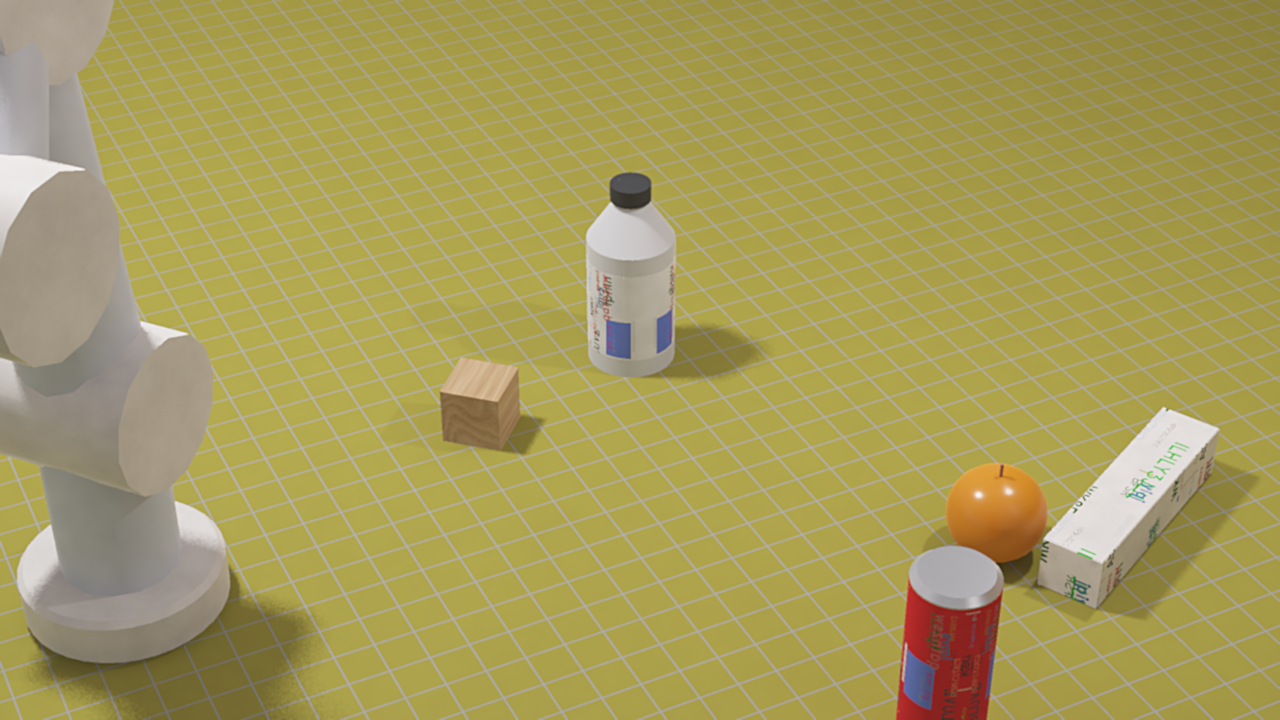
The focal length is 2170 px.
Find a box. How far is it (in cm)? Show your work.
Pixel: (1127, 507)
Endpoints: (1098, 480), (1159, 532)
Apparent size = √((1159 - 1098)² + (532 - 480)²) = 80 px
True size ≈ 5.4 cm
Distance from the camera = focal length × true size / apparent size = 2170 × 5.4 / 80 = 146.5 cm
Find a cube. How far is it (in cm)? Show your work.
Pixel: (480, 404)
Endpoints: (472, 445), (487, 362)
Apparent size = √((487 - 472)² + (445 - 362)²) = 84 px
True size ≈ 6.0 cm
Distance from the camera = focal length × true size / apparent size = 2170 × 6.0 / 84 = 155.0 cm
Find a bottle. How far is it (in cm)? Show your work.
Pixel: (631, 282)
Endpoints: (630, 172), (630, 376)
Apparent size = 376 - 172 = 204 px
True size ≈ 15.5 cm
Distance from the camera = focal length × true size / apparent size = 2170 × 15.5 / 204 = 164.9 cm
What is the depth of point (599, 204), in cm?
181.0
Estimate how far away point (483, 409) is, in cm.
151.6
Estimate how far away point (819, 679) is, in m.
1.34
